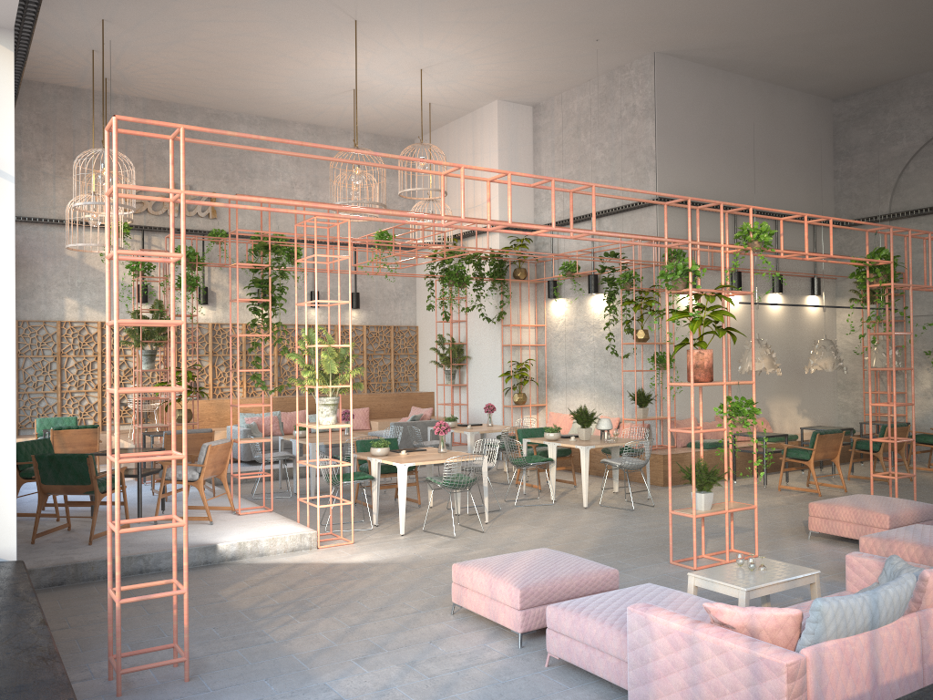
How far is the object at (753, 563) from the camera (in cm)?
596.2
